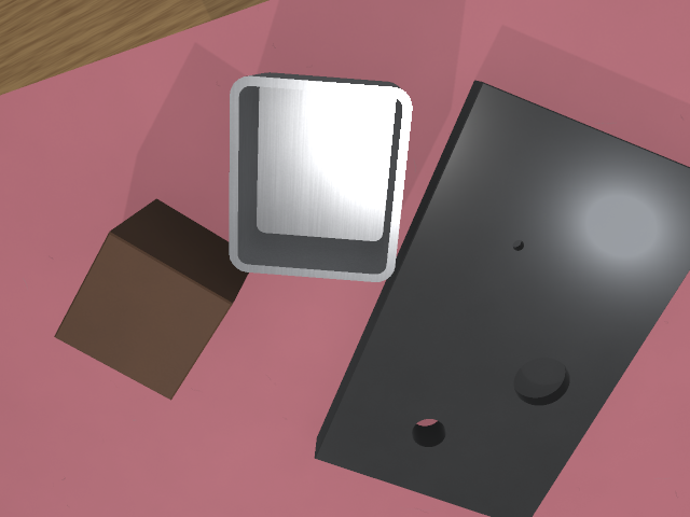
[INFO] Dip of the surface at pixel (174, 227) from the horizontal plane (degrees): 90
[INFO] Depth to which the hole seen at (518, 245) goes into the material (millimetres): 5
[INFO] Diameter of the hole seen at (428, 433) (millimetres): 16
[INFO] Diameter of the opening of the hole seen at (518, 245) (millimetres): 5
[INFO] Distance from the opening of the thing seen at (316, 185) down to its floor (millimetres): 41
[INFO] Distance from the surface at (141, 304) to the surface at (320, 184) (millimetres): 89
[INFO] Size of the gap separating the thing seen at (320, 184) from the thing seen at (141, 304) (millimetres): 10
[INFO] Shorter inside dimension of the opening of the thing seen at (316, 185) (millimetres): 57
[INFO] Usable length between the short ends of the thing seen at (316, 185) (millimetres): 65
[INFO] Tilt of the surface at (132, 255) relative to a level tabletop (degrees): 0
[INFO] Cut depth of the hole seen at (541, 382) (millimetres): 6
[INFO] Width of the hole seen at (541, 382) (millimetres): 26
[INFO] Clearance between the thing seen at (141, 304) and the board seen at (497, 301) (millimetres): 60
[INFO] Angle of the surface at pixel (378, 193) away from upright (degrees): 90
